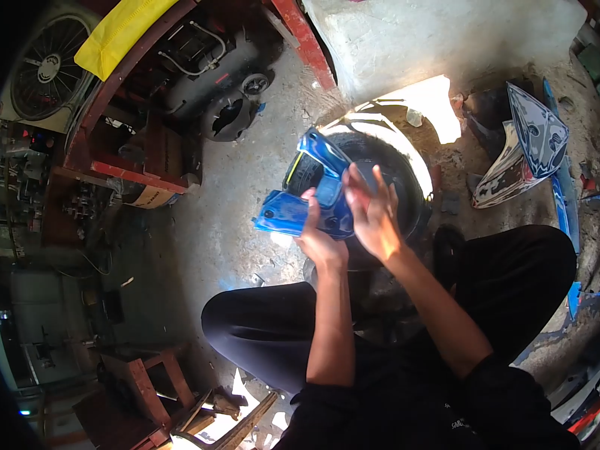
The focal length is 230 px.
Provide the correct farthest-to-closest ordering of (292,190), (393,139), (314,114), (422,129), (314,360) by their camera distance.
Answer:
1. (314,114)
2. (422,129)
3. (292,190)
4. (393,139)
5. (314,360)

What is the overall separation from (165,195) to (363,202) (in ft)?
3.004

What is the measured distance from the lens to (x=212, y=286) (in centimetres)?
93.9

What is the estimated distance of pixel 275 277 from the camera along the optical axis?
830 millimetres

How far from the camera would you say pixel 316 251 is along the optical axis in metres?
0.346

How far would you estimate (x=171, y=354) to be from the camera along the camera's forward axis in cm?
80.5

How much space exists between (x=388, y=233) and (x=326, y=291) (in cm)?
13.2

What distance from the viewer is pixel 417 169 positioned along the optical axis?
439 mm

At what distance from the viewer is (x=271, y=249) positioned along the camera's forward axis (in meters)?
0.844

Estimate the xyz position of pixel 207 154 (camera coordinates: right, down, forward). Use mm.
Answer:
(-458, -344, 1026)

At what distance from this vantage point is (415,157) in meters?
0.428

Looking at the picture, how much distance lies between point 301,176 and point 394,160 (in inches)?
9.97

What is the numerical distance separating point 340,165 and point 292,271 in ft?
1.608

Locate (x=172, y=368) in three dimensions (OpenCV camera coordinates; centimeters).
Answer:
(-59.2, 62.1, 76.7)

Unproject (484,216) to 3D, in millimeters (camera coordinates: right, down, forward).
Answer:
(574, -34, 556)

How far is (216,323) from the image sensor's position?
1.080 feet

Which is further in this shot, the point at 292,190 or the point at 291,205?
the point at 292,190

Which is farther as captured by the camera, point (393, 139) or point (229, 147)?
point (229, 147)

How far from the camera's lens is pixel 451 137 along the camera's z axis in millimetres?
593

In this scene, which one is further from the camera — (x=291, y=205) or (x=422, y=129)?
(x=422, y=129)

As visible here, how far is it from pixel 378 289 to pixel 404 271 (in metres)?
0.405

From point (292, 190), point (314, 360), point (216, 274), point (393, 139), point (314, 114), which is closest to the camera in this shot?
point (314, 360)

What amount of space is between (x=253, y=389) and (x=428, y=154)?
1168 millimetres
